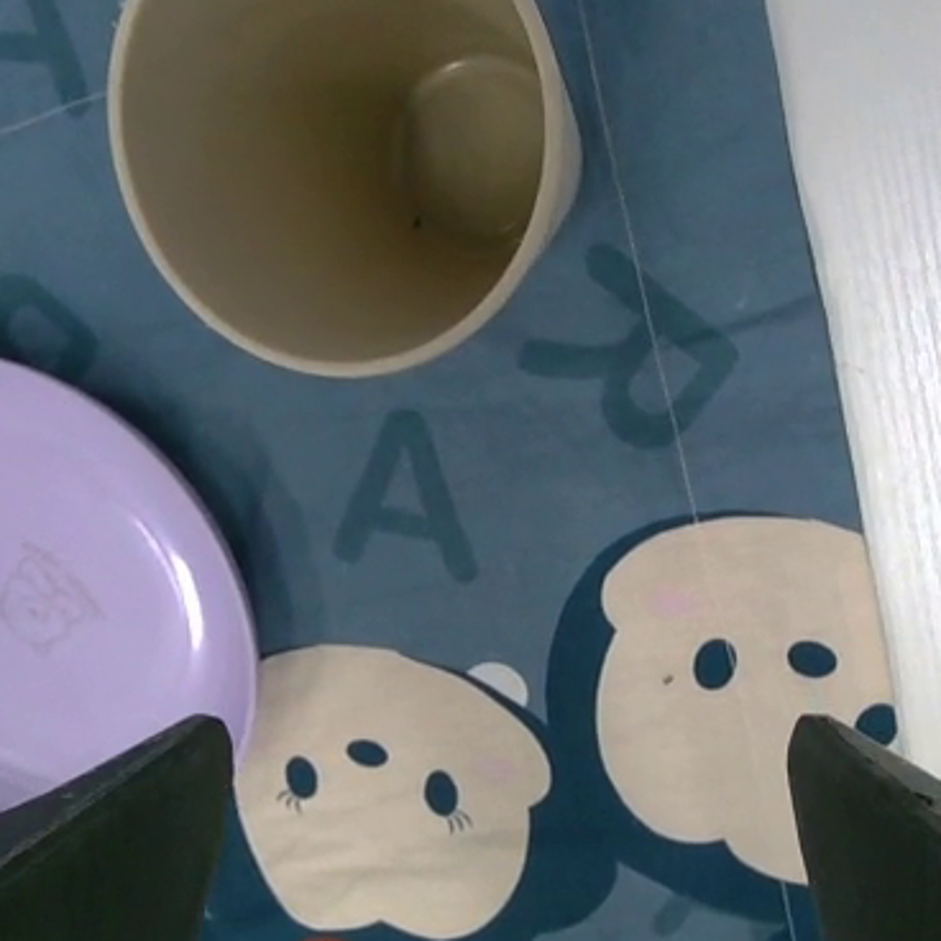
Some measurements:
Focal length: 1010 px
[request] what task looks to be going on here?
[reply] The gripper is open over a table with tableware, perhaps about to pick up or move a piece, but the exact task isn't clear.
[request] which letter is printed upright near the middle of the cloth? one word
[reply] A
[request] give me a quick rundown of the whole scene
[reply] A beige cup and part of a round purple dish sit on a blue cloth printed with letters and cartoon animal faces. A white wood-grain surface shows along the right side. Two dark gripper fingers come in from the bottom corners.
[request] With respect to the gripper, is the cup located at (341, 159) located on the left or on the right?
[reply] Left.
